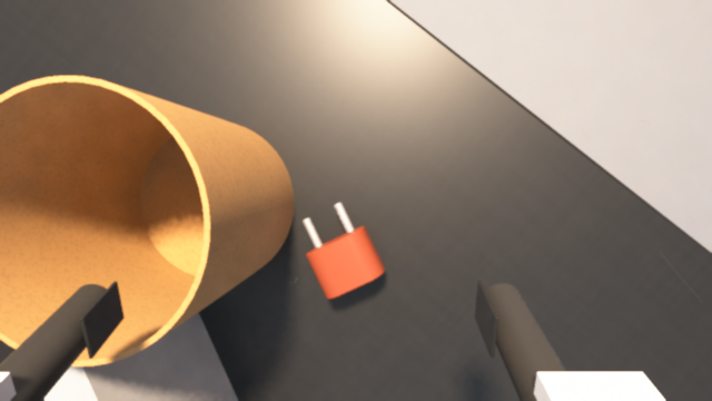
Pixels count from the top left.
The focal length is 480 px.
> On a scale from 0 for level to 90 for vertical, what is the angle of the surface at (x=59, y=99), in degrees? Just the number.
90
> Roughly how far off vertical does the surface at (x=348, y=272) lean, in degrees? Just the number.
90
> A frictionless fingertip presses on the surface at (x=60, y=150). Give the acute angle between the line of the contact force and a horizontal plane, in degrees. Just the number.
1
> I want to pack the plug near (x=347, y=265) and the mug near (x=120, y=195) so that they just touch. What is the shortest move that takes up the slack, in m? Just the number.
0.008
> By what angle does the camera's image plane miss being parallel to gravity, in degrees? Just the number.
83
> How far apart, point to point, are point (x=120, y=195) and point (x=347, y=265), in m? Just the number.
0.128
